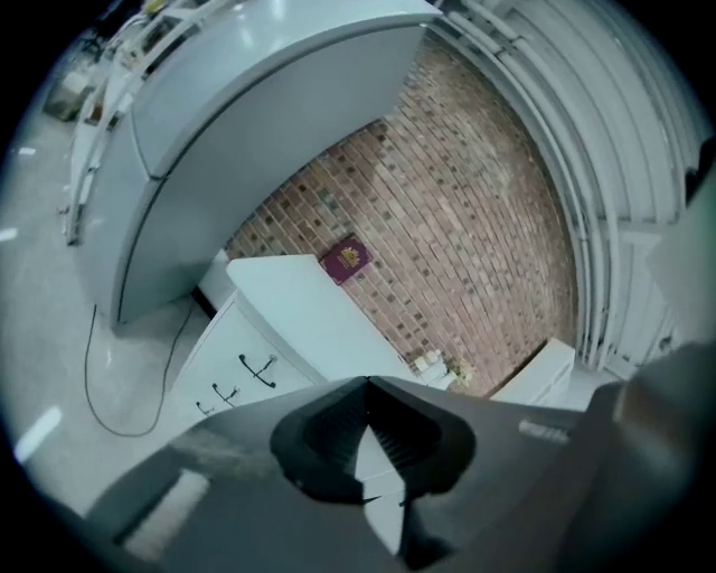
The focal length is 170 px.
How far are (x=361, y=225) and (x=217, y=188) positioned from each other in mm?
609

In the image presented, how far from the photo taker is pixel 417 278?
87.2 centimetres

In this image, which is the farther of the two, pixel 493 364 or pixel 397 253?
pixel 493 364

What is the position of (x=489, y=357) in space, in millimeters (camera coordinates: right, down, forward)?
(959, 511, 1050)

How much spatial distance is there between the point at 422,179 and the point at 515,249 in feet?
2.446

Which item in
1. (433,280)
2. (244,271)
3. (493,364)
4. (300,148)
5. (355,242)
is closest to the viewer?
(244,271)

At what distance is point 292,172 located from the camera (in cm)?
63.5

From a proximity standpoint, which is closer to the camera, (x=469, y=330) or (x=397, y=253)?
(x=397, y=253)

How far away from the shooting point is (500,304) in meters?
0.941

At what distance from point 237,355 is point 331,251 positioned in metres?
0.571

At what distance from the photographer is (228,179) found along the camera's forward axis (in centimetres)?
39.7

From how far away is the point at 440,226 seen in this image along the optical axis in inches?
31.79

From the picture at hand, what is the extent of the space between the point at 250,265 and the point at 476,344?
1299 millimetres

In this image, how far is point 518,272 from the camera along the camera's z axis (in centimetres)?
89.0

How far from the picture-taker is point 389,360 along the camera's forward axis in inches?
27.99

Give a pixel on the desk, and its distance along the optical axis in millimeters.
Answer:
[302,319], 347 millimeters

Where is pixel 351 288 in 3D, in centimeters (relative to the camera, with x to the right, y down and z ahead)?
(-5.5, -0.9, 86.6)

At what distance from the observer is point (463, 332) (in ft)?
3.199
